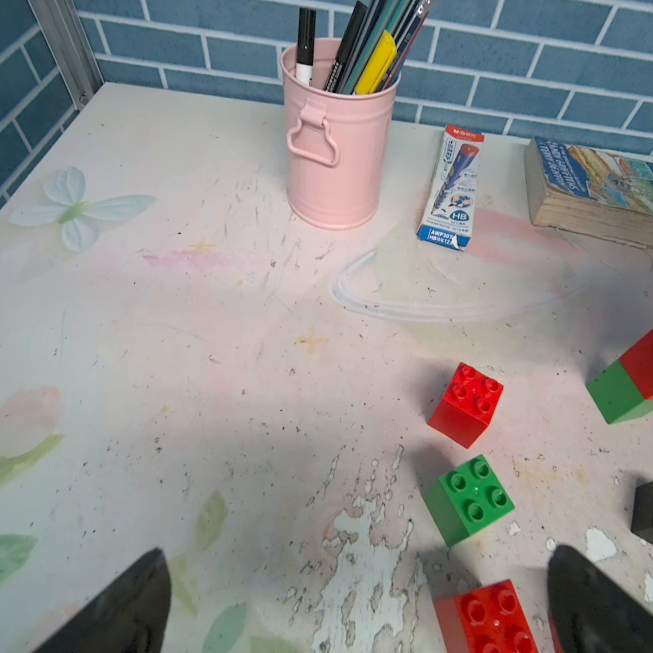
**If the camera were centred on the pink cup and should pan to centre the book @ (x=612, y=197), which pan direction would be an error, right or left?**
Left.

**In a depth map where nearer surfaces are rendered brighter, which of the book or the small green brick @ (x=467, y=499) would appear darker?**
The book.

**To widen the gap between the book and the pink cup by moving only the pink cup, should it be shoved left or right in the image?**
Left.

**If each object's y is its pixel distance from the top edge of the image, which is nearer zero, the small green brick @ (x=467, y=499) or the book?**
The book.

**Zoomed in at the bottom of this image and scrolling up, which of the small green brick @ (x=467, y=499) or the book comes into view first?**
The small green brick.

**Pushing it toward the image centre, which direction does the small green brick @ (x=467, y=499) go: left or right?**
Left.

